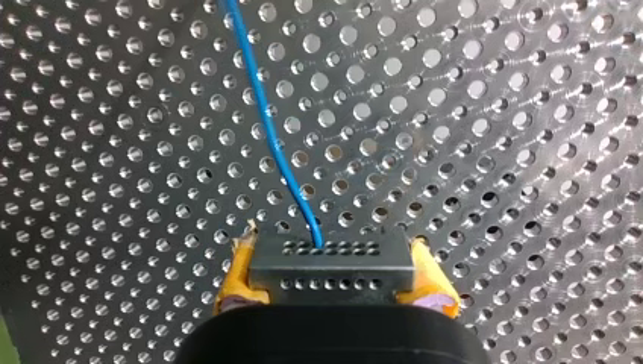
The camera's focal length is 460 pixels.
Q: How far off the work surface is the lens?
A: 25.2 centimetres
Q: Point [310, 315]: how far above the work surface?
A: 18.0 centimetres
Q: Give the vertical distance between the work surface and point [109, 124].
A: 0.0 centimetres
